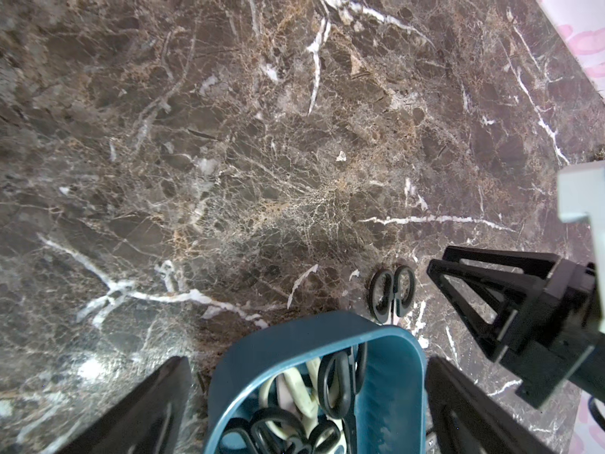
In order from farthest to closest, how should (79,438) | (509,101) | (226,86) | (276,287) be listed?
(509,101) → (276,287) → (226,86) → (79,438)

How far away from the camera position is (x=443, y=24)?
0.260m

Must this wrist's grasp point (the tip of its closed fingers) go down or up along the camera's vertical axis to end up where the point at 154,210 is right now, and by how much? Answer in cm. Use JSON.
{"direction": "up", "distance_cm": 6.0}

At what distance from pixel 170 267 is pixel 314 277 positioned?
111 mm

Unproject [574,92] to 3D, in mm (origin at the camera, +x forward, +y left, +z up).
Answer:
(396, -434, 200)

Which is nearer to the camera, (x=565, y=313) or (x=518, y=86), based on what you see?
(x=565, y=313)

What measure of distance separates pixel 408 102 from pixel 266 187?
0.167 metres

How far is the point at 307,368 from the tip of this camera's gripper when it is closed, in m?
0.125

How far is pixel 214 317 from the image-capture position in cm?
18.7

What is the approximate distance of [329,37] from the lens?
20.6cm

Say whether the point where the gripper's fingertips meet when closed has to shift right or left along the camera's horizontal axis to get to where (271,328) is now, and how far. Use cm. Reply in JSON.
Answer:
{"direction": "left", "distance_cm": 2.5}

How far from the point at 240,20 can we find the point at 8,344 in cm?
22.8

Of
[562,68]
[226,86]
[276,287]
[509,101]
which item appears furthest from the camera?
[562,68]

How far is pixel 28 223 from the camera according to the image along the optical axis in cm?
14.0

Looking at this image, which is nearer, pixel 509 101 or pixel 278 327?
pixel 278 327

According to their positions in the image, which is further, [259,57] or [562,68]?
[562,68]

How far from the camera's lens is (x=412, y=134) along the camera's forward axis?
0.837 feet

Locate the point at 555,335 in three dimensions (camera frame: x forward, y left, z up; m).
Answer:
(0.152, -0.154, -0.062)

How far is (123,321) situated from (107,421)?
117 millimetres

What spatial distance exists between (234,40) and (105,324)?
192 mm

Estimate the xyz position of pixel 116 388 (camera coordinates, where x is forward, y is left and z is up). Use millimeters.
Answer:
(164, 118, -97)

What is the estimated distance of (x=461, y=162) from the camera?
0.957 ft

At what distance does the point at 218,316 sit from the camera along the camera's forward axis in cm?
18.8

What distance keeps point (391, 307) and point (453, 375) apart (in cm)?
19.0

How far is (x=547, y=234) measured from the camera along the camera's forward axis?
1.314ft

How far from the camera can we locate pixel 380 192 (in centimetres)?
24.4

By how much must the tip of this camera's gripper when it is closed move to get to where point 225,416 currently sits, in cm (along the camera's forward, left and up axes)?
(3.2, 4.0, -3.8)
